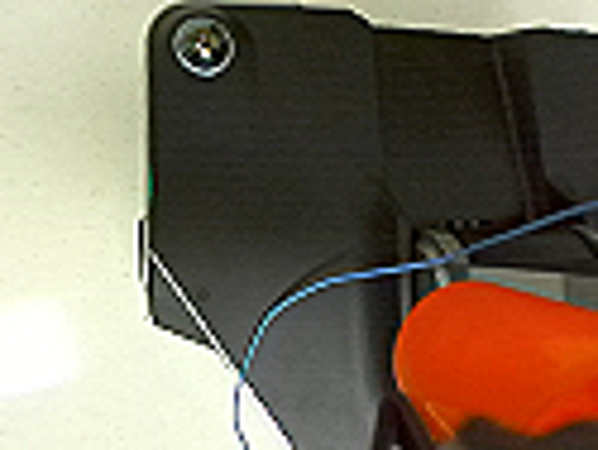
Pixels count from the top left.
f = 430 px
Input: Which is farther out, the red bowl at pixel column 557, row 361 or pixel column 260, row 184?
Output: Pixel column 260, row 184.
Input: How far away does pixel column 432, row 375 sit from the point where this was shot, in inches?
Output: 5.0 inches.
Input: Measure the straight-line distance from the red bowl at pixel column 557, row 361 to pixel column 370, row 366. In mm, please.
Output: 313 millimetres.
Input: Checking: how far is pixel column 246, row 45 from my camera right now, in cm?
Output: 43.4 centimetres.
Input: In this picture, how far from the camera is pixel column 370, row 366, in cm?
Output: 39.7 centimetres.
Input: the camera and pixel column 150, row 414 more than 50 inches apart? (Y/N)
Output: N.
